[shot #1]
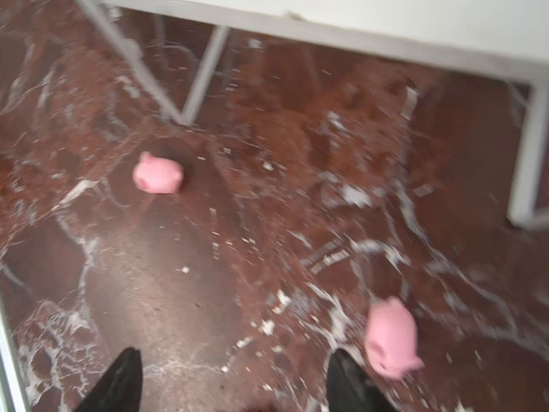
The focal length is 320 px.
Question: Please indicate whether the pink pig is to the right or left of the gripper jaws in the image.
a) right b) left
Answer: b

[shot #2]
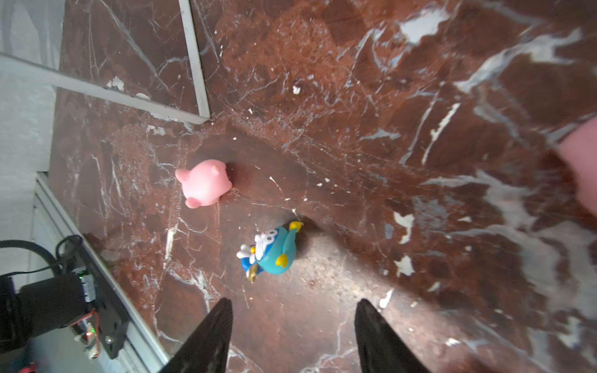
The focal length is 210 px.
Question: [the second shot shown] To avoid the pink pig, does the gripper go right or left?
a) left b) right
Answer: b

